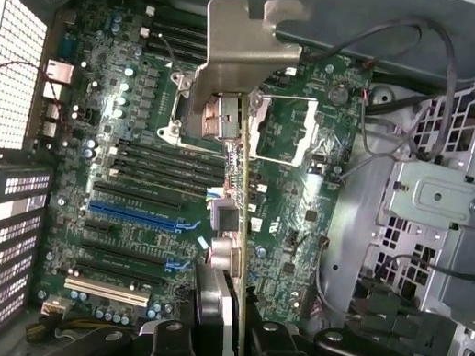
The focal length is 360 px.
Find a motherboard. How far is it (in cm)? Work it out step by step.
Location: (143, 177)
Edge pixels: (41, 142), (331, 213)
Span in the image = √((331 - 41)² + (213 - 142)²) = 299 px
Real span ≈ 30.0 cm
Depth = focal length × real span / span in the image = 360 × 30.0 / 299 = 36.1 cm
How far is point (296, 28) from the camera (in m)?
0.332
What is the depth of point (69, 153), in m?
0.365
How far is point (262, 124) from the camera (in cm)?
35.5
